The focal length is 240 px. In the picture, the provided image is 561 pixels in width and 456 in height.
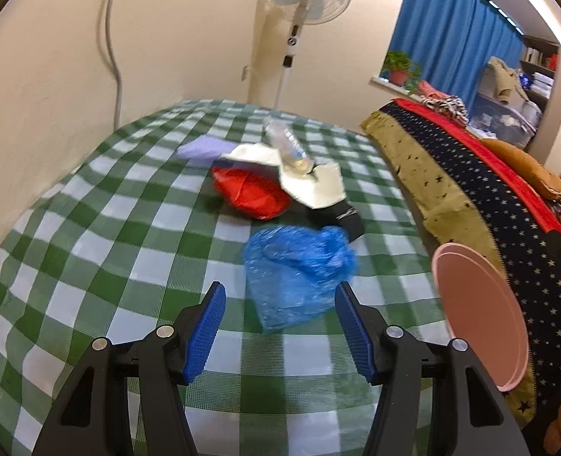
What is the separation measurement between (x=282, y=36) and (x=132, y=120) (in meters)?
1.250

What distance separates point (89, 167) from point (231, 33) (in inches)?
30.89

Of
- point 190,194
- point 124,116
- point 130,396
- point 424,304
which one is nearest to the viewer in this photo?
point 130,396

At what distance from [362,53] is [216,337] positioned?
160.1 centimetres

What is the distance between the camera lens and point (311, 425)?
105 mm

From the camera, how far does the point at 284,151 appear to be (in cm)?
27.4

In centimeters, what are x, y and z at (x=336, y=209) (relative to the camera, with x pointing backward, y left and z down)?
(-23.1, -5.6, -1.9)

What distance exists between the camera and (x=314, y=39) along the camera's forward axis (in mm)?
1071

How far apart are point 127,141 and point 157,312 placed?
0.265 m

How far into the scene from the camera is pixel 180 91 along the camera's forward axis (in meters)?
0.473

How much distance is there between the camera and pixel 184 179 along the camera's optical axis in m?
0.249

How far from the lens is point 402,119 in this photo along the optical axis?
77.2 cm

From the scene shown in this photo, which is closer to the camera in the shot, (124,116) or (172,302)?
(172,302)

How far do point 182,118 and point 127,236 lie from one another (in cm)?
31.0

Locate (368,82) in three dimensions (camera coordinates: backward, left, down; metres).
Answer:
(-1.242, -0.567, -0.937)

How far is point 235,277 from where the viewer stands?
0.180 m

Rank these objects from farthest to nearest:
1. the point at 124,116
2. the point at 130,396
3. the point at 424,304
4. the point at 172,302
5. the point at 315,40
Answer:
the point at 315,40
the point at 124,116
the point at 424,304
the point at 172,302
the point at 130,396

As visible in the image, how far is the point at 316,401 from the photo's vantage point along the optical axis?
11.9 centimetres

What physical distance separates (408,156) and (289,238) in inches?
27.28

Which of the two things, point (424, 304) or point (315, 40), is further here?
point (315, 40)

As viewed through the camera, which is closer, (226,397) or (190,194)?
(226,397)

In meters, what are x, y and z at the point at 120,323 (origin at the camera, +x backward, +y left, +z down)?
(-0.124, 0.109, 0.065)

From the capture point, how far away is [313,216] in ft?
0.847
